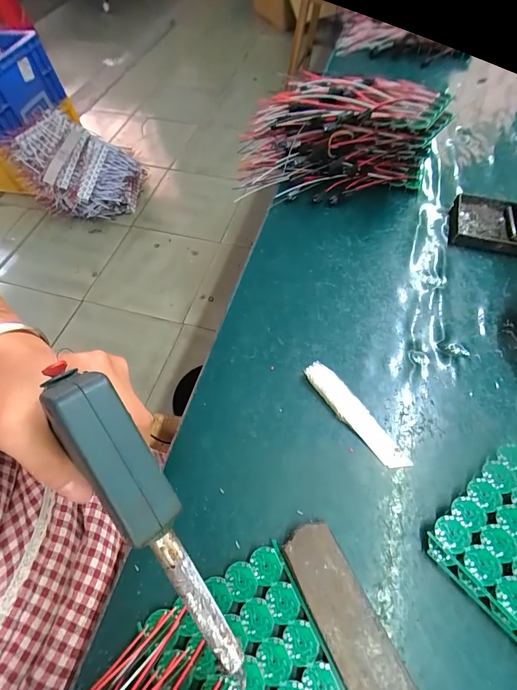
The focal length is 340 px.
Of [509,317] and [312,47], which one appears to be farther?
[312,47]

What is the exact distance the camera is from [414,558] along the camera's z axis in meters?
0.233

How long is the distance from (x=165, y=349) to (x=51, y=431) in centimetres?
98.6

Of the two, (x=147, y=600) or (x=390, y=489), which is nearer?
(x=147, y=600)

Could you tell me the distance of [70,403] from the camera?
0.499 feet

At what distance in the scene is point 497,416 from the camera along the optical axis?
0.916 ft

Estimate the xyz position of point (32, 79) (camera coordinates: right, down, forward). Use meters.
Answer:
(-0.978, -1.146, 1.481)

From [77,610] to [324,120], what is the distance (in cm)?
49.6

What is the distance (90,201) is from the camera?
1.436 meters

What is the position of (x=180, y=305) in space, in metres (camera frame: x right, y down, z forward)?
(-0.281, -0.142, 1.228)

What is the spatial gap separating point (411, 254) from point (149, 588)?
37.6 cm

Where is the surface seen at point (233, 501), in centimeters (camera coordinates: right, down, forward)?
(-1.8, 11.6, 25.4)

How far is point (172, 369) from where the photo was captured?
1.138 meters

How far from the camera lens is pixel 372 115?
346 millimetres

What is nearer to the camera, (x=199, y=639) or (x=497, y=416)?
(x=199, y=639)

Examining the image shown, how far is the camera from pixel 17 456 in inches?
7.25

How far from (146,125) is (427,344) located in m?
2.447

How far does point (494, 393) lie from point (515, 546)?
115 millimetres

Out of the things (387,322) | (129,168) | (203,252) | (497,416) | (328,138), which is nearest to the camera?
(497,416)

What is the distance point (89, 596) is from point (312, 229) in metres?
0.394

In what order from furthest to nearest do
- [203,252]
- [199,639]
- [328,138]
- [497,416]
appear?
[203,252], [328,138], [497,416], [199,639]

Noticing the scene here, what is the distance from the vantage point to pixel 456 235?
36.1 cm

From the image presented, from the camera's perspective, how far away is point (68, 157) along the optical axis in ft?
4.668
